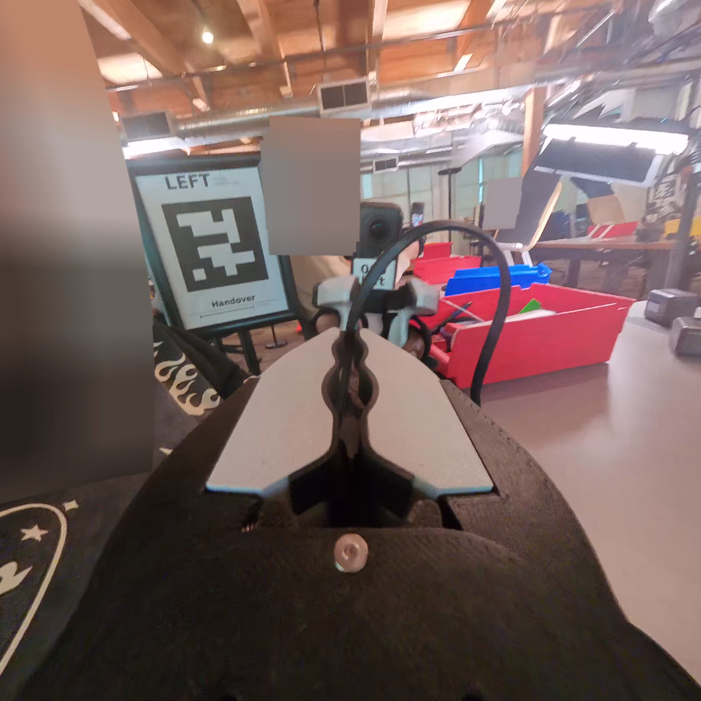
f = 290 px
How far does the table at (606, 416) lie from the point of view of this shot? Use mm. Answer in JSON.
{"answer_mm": 360}
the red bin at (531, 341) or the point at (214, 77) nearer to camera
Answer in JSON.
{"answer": "red bin at (531, 341)"}
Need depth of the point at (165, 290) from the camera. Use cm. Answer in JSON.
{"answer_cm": 53.7}
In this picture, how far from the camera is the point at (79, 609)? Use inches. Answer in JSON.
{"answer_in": 1.8}
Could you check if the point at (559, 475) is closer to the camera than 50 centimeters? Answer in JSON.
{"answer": true}
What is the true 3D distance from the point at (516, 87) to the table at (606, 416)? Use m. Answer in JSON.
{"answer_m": 5.334}
